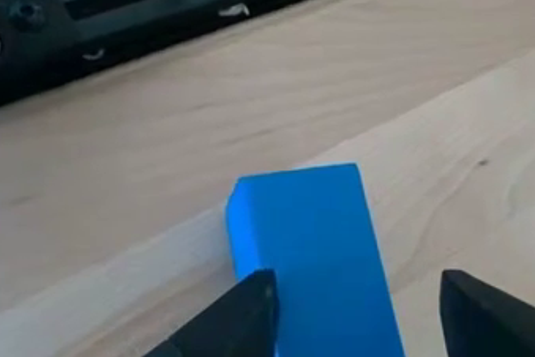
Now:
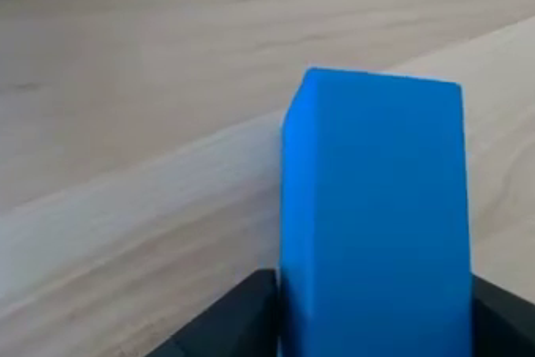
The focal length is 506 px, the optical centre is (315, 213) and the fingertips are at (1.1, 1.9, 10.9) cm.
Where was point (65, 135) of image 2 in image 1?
[57, 235]
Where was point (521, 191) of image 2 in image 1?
[437, 243]
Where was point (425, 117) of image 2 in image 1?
[336, 197]
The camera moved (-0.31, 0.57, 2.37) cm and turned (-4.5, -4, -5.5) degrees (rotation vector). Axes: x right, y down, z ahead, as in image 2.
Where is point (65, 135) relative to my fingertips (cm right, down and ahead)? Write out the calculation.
Match in image 1: (57, 235)
Lens distortion: small
Without the rotation = (57, 235) rotated by (4.5, 4, 5.5) degrees = (101, 173)
Disparity in y = 173 − 135 = 38 px
Pixels from centre = 173 − 213 = -40 px
Depth = (focal length × move down − pixels from centre × move ahead) ÷ disparity = (506 × 0.57 − (-40) × 2.37) ÷ 38 = (288.42 − (-94.8)) ÷ 38 = 383.22 ÷ 38 = 10.1 cm
Right of the camera = (x − centre x) × depth ÷ focal length = (65 − 315) × 10.1 ÷ 506 = -5.0 cm
Down from the camera = (y − centre y) × depth ÷ focal length = (135 − 213) × 10.1 ÷ 506 = -1.6 cm
Offset = (right, down, depth) − fingertips = (-5.0, -1.6, 10.1) − (1.1, 1.9, 10.9) = (-6.1, -3.5, -0.8) cm
Between the fingers? no
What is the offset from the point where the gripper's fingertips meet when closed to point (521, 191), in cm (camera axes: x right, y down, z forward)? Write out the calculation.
Match in image 1: (437, 243)
Lens distortion: small
Without the rotation = (437, 243) rotated by (4.5, 4, 5.5) degrees = (473, 217)
Disparity in x = 473 − 521 = -48 px
Pixels from centre = 473 − 315 = 158 px
Depth = (focal length × move right − pixels from centre × move ahead) ÷ disparity = (506 × (-0.31) − 158 × 2.37) ÷ (-48) = (-156.86 − 374.46) ÷ (-48) = -531.32 ÷ (-48) = 11.1 cm
Right of the camera = (x − centre x) × depth ÷ focal length = (521 − 315) × 11.1 ÷ 506 = 4.5 cm
Down from the camera = (y − centre y) × depth ÷ focal length = (191 − 213) × 11.1 ÷ 506 = -0.5 cm
Offset = (right, down, depth) − fingertips = (4.5, -0.5, 11.1) − (1.1, 1.9, 10.9) = (3.4, -2.4, 0.2) cm
Between the fingers? no
